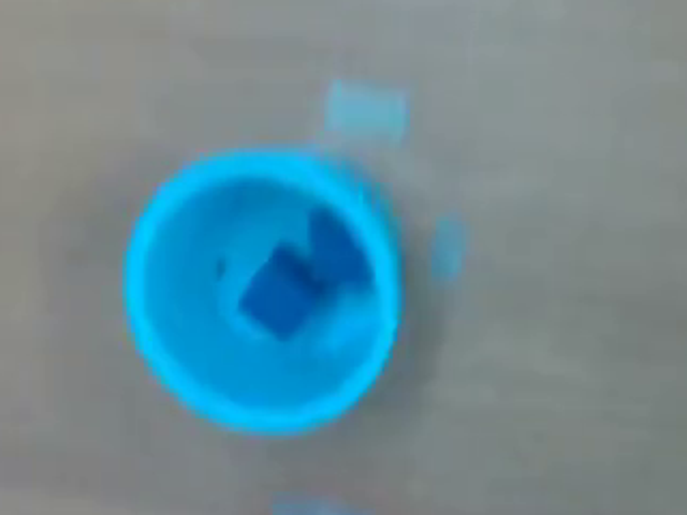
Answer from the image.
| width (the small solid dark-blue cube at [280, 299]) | 3 cm |
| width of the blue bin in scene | 10 cm |
